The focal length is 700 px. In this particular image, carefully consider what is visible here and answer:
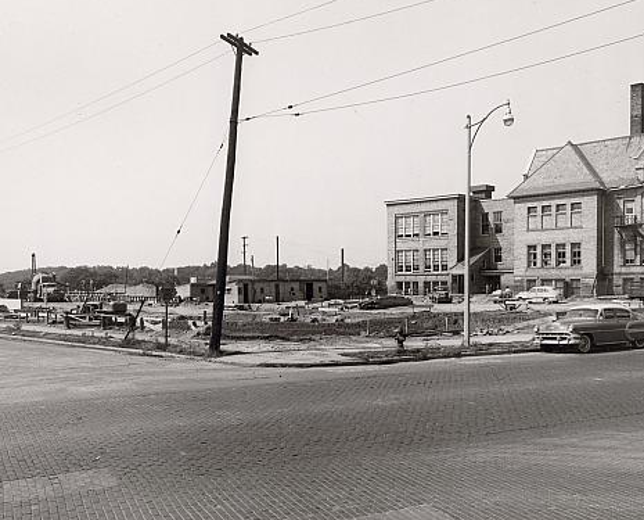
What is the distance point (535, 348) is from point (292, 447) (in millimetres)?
18286

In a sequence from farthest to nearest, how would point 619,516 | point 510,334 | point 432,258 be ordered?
point 432,258
point 510,334
point 619,516

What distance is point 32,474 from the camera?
27.5 feet

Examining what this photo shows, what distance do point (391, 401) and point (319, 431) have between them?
3.10 m

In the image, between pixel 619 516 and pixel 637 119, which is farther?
pixel 637 119

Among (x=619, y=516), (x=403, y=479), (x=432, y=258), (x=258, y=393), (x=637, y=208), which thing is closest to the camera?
(x=619, y=516)

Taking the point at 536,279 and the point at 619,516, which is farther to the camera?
the point at 536,279

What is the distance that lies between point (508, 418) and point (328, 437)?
3.48m

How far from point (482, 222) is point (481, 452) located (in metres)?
72.3

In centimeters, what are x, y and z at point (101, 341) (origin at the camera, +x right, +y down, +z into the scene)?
(-985, 366, 3104)

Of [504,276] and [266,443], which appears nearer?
[266,443]

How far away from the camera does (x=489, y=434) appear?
1066 cm

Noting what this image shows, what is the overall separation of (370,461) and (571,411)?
5.32 metres

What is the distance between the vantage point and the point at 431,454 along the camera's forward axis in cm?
941

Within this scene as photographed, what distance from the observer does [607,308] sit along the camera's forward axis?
25072 mm

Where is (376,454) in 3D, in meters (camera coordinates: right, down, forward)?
(0.73, 2.61, 9.36)

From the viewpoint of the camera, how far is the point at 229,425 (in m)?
11.4

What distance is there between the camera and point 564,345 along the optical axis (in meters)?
24.2

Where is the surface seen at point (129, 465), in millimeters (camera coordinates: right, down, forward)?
(-2457, 2617, 8814)

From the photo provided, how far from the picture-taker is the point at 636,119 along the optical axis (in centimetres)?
7149

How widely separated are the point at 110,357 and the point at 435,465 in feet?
61.6

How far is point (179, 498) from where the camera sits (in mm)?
7419

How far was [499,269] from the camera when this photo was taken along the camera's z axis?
251ft
